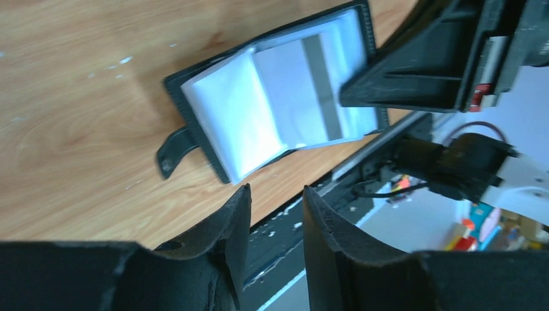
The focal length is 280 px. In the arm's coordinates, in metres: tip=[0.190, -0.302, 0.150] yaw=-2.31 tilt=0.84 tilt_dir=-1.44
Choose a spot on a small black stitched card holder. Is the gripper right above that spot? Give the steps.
Small black stitched card holder: pixel (256, 96)
Going straight down, the gripper lands at: (217, 157)
Error right in the picture: about 0.032 m
Error up in the picture: about 0.044 m
Picture right, in the arm's axes = (cos(yaw), sin(yaw)) = (cos(-2.31), sin(-2.31)) = (-0.674, -0.739)
Picture up, in the arm's axes = (-sin(yaw), cos(yaw)) = (0.739, -0.674)
Move = error right * picture right + error up * picture up = 0.032 * (-0.674, -0.739) + 0.044 * (0.739, -0.674) = (0.011, -0.053) m
Goal = tip + move = (0.190, -0.302) + (0.011, -0.053) = (0.201, -0.355) m
Length of the move = sqrt(0.011^2 + (-0.053)^2) = 0.054 m
Lined up (within 0.02 m)? 0.054 >= 0.02, so no
